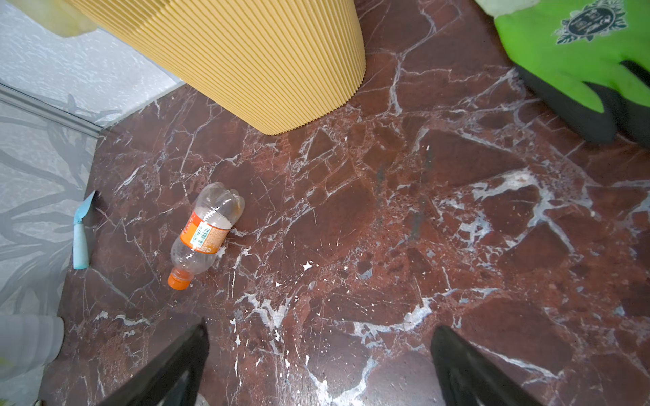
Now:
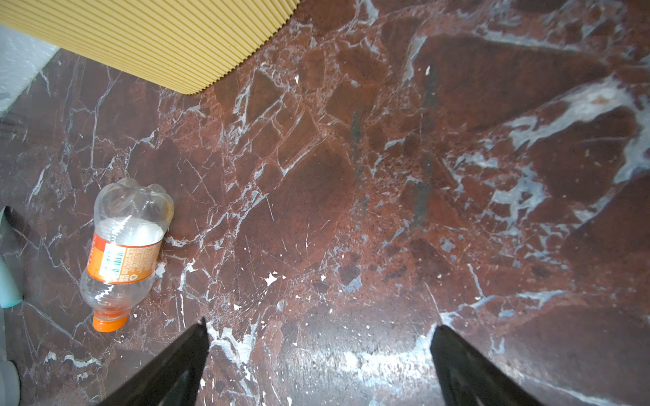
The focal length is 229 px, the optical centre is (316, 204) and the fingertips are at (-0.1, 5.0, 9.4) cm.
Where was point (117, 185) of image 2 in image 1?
[216, 185]
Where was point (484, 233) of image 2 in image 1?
[453, 248]
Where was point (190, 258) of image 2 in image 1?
[247, 246]
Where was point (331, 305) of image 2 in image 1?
[349, 287]
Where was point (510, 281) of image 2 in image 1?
[467, 280]
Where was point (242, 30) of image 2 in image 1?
[316, 106]
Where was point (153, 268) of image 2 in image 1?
[218, 248]
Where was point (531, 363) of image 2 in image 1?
[477, 335]
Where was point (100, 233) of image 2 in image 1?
[199, 213]
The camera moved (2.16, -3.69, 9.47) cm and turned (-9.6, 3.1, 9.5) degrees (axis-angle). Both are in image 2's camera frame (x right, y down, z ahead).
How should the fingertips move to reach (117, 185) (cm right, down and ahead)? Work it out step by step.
In image 1: (216, 185)
Lens distortion: small
Without the rotation = (216, 185) rotated by (9.6, -3.1, -9.5) degrees = (193, 164)
Disparity in x = 193 - 117 = 76 px
Pixels from centre = 193 - 316 = -123 px
Depth = (focal length * move right - pixels from centre * move ahead) / disparity = (229 * 2.16 - (-123) * 9.47) / 76 = (494.64 - (-1164.81)) / 76 = 1659.45 / 76 = 21.8 cm
Right of the camera = (x - centre x) * depth / focal length = (117 - 316) * 21.8 / 229 = -18.9 cm
Down from the camera = (y - centre y) * depth / focal length = (185 - 204) * 21.8 / 229 = -1.8 cm
From the fingertips = (right, down, depth) - fingertips = (-18.9, -1.8, 21.8) - (-0.1, 5.0, 9.4) = (-18.8, -6.8, 12.4) cm
Between the fingers? no
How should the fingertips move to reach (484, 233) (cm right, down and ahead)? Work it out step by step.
In image 1: (453, 248)
Lens distortion: small
Without the rotation = (453, 248) rotated by (9.6, -3.1, -9.5) degrees = (438, 187)
Disparity in x = 438 - 484 = -46 px
Pixels from centre = 438 - 316 = 122 px
Depth = (focal length * move right - pixels from centre * move ahead) / disparity = (229 * 2.16 - 122 * 9.47) / (-46) = (494.64 - 1155.34) / (-46) = -660.7 / (-46) = 14.4 cm
Right of the camera = (x - centre x) * depth / focal length = (484 - 316) * 14.4 / 229 = 10.6 cm
Down from the camera = (y - centre y) * depth / focal length = (233 - 204) * 14.4 / 229 = 1.8 cm
From the fingertips = (right, down, depth) - fingertips = (10.6, 1.8, 14.4) - (-0.1, 5.0, 9.4) = (10.7, -3.2, 5.0) cm
Between the fingers? no
